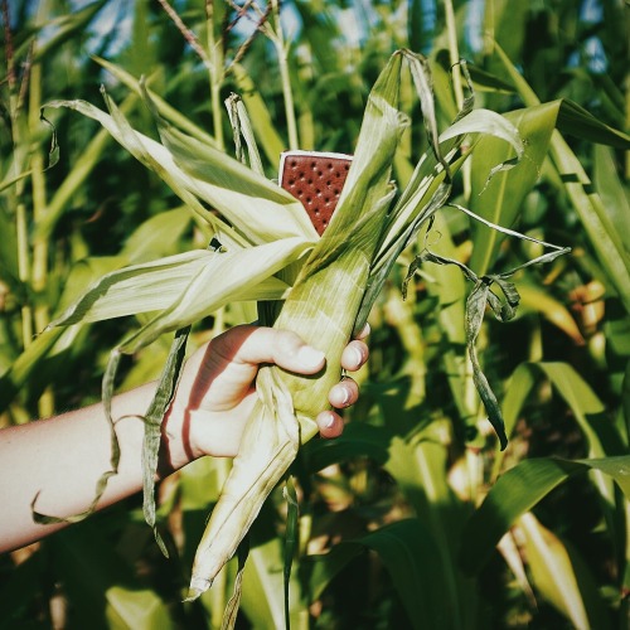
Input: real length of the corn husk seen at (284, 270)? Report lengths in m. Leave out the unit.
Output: 0.320
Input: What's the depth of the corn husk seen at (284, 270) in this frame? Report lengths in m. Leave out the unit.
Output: 0.580
